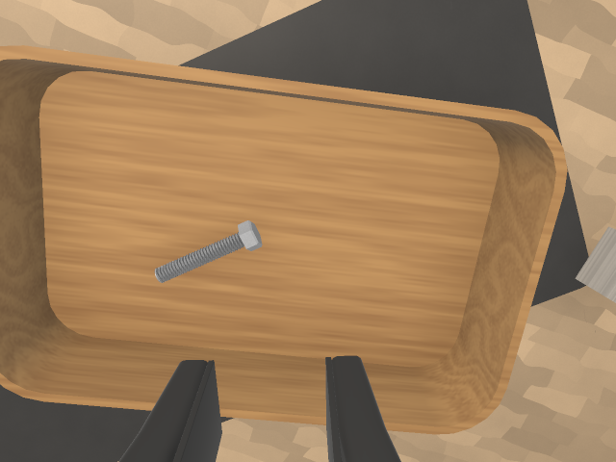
the bin at <329, 212> alignment move from the gripper's centerline (millimeters): right by 24; up by 4
TCP line-up move for the point at <385, 138> (millimeters): right by 55; up by 47
the point at <184, 177> gripper-relative location (millimeters): left by 62; up by 25; forward by 156
Euclidean distance to the bolt at <212, 252> from fingertips (millimeters): 150
